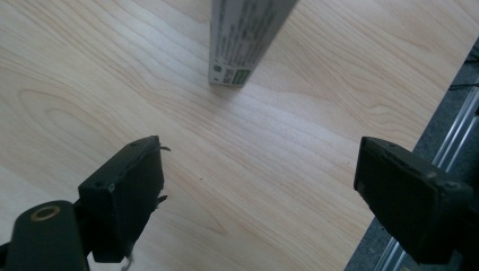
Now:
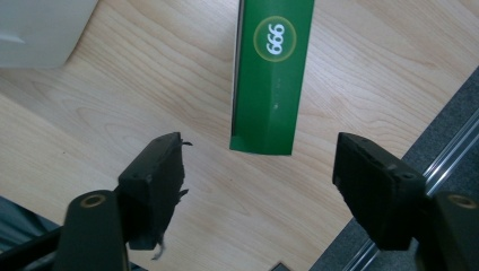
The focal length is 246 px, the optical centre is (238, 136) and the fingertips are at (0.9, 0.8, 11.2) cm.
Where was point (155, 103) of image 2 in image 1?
[101, 66]
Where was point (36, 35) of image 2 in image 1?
out of view
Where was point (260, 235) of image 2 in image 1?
[241, 267]
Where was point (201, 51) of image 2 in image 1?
[170, 7]
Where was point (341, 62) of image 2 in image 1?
[333, 36]
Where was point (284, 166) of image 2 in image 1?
[272, 160]
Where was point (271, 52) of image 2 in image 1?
out of view
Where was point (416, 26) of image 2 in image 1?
[404, 7]
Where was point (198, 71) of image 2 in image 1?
[164, 30]
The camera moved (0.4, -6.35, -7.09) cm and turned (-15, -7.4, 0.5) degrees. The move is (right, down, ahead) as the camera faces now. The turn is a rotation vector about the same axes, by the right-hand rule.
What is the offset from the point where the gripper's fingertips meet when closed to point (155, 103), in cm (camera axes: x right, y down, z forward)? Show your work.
Match in image 1: (101, 66)
Lens distortion: small
With the camera's turn undone = (101, 66) rotated by (15, 7.4, -0.5) degrees = (126, -2)
Shift in y = -2 - 103 = -105 px
Pixels from centre = -2 - 136 = -138 px
Depth = (focal length · move down - pixels from centre · move ahead) / shift = (246 · (-6.35) - (-138) · (-7.09)) / (-105) = (-1562.1 - 978.42) / (-105) = -2540.52 / (-105) = 24.2 cm
Right of the camera = (x - centre x) · depth / focal length = (155 - 238) · 24.2 / 246 = -8.2 cm
Down from the camera = (y - centre y) · depth / focal length = (103 - 136) · 24.2 / 246 = -3.2 cm
From the fingertips = (right, down, depth) - fingertips = (-8.2, -3.2, 24.2) - (0.9, 0.8, 11.2) = (-9.1, -4.0, 13.0) cm
Between the fingers? no
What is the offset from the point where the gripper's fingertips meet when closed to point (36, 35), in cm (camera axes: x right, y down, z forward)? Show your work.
Match in image 1: out of view, so can't triangulate
Depth by eye ≈ 17.2 cm
Right of the camera ≈ -14.3 cm
Down from the camera ≈ -7.1 cm
From the fingertips = (right, down, depth) - fingertips = (-14.3, -7.1, 17.2) - (0.9, 0.8, 11.2) = (-15.2, -7.9, 6.0) cm
Between the fingers? no
